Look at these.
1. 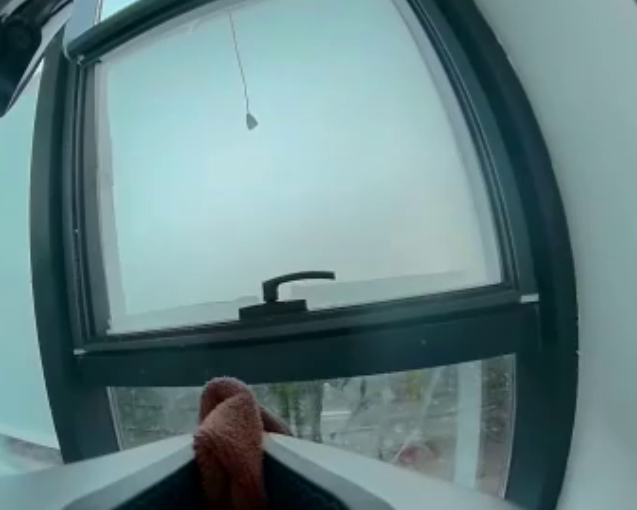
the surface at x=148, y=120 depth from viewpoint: 0.575 m.
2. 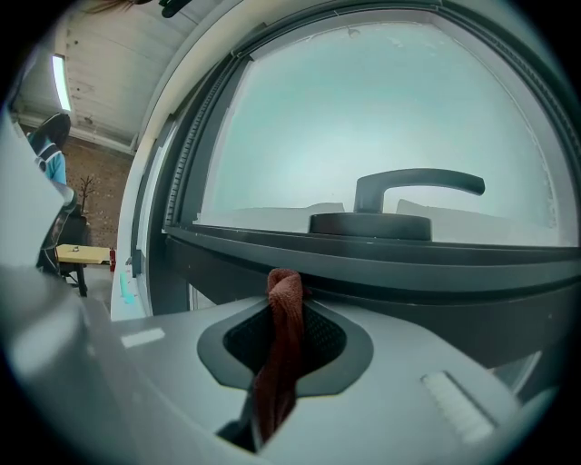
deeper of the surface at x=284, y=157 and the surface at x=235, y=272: The surface at x=284, y=157.
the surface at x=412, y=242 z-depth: 0.087 m.
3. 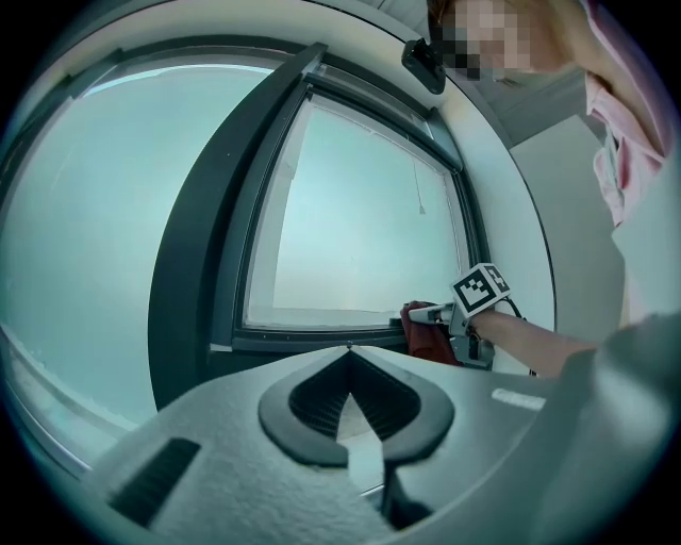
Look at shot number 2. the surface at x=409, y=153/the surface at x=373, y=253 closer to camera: The surface at x=373, y=253.
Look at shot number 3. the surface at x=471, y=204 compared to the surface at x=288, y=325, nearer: The surface at x=288, y=325.
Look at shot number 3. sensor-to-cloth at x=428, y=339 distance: 0.285 m.
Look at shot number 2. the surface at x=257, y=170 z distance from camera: 0.242 m.
